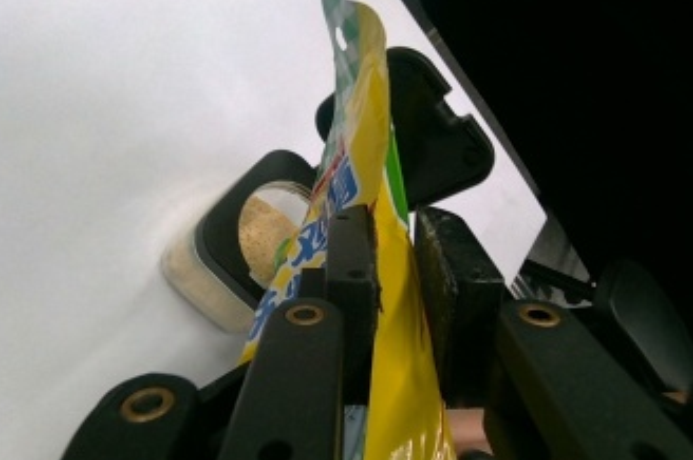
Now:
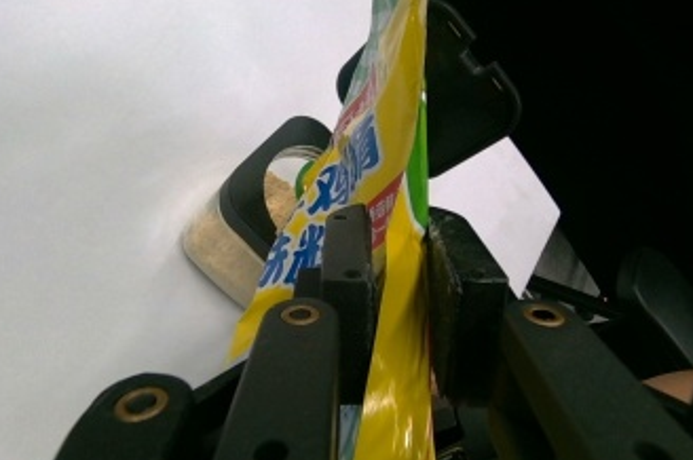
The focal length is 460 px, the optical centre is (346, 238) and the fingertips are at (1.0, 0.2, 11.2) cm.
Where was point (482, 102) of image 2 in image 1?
[459, 149]
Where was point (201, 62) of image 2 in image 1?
[185, 74]
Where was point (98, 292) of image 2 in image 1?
[79, 316]
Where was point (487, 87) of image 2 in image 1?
[462, 136]
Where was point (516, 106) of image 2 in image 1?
[493, 155]
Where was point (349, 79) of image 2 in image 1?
[329, 119]
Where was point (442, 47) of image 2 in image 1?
[415, 98]
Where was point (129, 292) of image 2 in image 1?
[110, 315]
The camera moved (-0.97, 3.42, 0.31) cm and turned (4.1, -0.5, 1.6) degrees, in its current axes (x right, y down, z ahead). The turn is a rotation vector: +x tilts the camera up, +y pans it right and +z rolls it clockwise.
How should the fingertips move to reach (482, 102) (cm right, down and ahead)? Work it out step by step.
In image 1: (459, 149)
Lens distortion: small
With the camera's turn undone = (459, 149) rotated by (-4.1, 0.5, -1.6) degrees = (460, 179)
Shift in y = 179 - 102 = 77 px
Pixels from centre = 179 - 238 = -59 px
Depth = (focal length * move down - pixels from centre * move ahead) / shift = (460 * 3.42 - (-59) * 0.31) / 77 = (1573.2 - (-18.29)) / 77 = 1591.49 / 77 = 20.7 cm
Right of the camera = (x - centre x) * depth / focal length = (482 - 346) * 20.7 / 460 = 6.1 cm
Down from the camera = (y - centre y) * depth / focal length = (102 - 238) * 20.7 / 460 = -6.1 cm
From the fingertips = (right, down, depth) - fingertips = (6.1, -6.1, 20.7) - (1.0, 0.2, 11.2) = (5.1, -6.3, 9.5) cm
Between the fingers? no
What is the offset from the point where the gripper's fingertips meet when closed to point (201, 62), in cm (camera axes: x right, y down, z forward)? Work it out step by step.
In image 1: (185, 74)
Lens distortion: small
With the camera's turn undone = (185, 74) rotated by (-4.1, 0.5, -1.6) degrees = (189, 115)
Shift in y = 115 - 62 = 53 px
Pixels from centre = 115 - 238 = -123 px
Depth = (focal length * move down - pixels from centre * move ahead) / shift = (460 * 3.42 - (-123) * 0.31) / 53 = (1573.2 - (-38.13)) / 53 = 1611.33 / 53 = 30.4 cm
Right of the camera ≈ -9.6 cm
Down from the camera ≈ -11.8 cm
From the fingertips = (right, down, depth) - fingertips = (-9.6, -11.8, 30.4) - (1.0, 0.2, 11.2) = (-10.6, -12.0, 19.2) cm
Between the fingers? no
